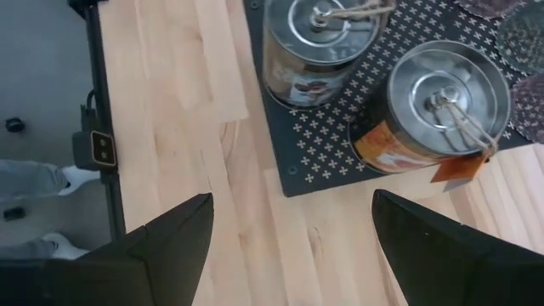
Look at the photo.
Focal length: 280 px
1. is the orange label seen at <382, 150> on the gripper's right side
yes
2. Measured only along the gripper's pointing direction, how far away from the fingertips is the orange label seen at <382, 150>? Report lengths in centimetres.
9.7 centimetres
